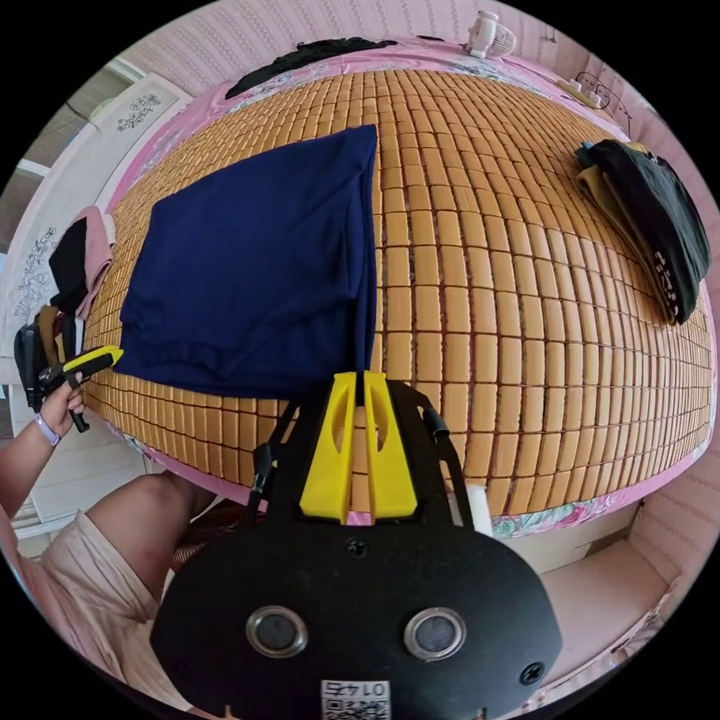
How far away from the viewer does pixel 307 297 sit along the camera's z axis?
0.603 ft

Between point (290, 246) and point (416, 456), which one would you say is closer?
point (416, 456)

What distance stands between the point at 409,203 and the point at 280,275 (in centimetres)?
15.0

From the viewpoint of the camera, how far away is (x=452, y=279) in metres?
0.180

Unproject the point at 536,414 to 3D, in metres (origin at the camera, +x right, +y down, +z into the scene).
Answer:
(0.157, 0.046, 0.157)

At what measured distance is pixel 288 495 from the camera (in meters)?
0.058

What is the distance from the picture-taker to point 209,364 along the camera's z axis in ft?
0.654

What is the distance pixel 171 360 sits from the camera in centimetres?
21.1

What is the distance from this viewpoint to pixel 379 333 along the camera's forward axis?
190 millimetres

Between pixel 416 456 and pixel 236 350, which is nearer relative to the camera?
pixel 416 456

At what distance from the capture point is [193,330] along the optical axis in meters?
0.202

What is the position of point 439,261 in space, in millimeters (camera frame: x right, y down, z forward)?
(72, -90, 185)

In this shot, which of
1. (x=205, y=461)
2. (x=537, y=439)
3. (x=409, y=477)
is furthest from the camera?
(x=205, y=461)

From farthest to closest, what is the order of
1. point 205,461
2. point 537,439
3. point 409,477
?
point 205,461
point 537,439
point 409,477

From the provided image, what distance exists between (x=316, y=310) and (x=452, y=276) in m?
0.123

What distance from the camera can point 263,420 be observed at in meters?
0.203

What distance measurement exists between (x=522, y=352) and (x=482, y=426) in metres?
0.076

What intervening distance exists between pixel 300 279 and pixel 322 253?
0.101ft

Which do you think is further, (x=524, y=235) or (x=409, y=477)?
(x=524, y=235)

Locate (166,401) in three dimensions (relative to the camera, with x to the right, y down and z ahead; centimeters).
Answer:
(-26.7, 5.2, 23.3)

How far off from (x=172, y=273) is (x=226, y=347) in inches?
5.48

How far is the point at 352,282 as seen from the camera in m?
0.175

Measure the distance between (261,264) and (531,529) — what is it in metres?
0.405
